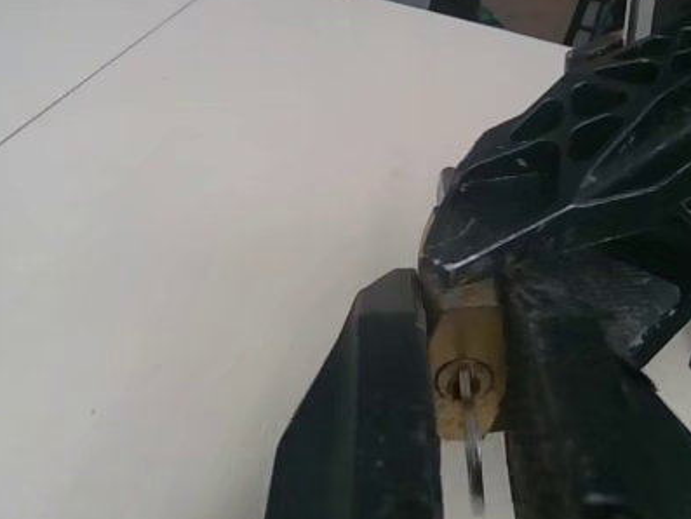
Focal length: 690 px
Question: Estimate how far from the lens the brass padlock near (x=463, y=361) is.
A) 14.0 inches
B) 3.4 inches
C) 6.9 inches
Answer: B) 3.4 inches

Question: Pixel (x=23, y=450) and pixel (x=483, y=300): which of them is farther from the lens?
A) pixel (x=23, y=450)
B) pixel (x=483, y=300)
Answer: A) pixel (x=23, y=450)

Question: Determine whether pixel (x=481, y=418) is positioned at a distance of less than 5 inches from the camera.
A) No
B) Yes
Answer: B) Yes

